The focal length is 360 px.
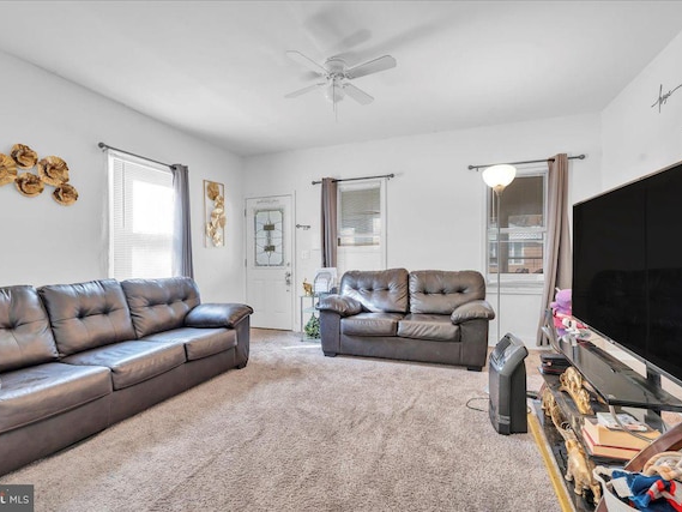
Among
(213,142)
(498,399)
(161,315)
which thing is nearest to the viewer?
(498,399)

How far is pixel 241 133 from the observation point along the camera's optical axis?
4519mm

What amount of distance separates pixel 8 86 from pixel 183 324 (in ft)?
7.61

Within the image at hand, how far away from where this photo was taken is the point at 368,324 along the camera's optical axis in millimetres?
3651

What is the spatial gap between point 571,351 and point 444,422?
918 mm

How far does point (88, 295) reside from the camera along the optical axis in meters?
2.73

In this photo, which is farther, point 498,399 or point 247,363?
point 247,363

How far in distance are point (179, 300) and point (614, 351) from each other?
4419 mm

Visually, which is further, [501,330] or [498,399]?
[501,330]

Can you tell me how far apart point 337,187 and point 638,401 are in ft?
13.9

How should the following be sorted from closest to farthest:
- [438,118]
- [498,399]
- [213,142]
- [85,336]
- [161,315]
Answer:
1. [498,399]
2. [85,336]
3. [161,315]
4. [438,118]
5. [213,142]

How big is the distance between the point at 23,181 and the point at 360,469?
321 centimetres

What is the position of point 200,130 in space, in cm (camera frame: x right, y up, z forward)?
(-174, 156, 437)

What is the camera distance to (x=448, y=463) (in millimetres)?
1850

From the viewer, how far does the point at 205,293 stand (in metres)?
4.75

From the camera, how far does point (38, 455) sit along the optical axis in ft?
5.96

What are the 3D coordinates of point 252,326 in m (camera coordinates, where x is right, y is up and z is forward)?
(-1.39, -1.10, 5.54)

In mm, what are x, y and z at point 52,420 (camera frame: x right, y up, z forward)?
(-1536, -872, 1863)

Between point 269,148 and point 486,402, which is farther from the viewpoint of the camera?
point 269,148

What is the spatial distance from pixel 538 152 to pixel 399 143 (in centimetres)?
166

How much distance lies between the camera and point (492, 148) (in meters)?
4.38

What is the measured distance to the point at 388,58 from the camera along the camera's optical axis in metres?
2.30

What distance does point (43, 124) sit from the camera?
9.52 feet
